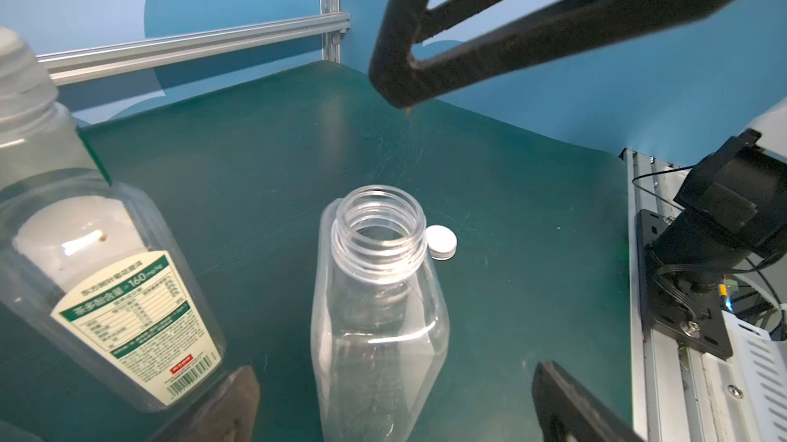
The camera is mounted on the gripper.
<question>What lateral and vertical jog brings the TCP onto the line toward the slim bottle at [83, 263] (millimetres)?</question>
<answer>Move 126 millimetres to the left and 14 millimetres up.</answer>
<question>Along the gripper's pointing direction, how far is the fingertip plane from the white cap at [440, 236] (millimetres)?</question>
<answer>210 millimetres or so.</answer>
<question>Can you tell me the distance from the gripper's fingers to the white label (millimetres)?</question>
<answer>Distance is 133 millimetres.</answer>
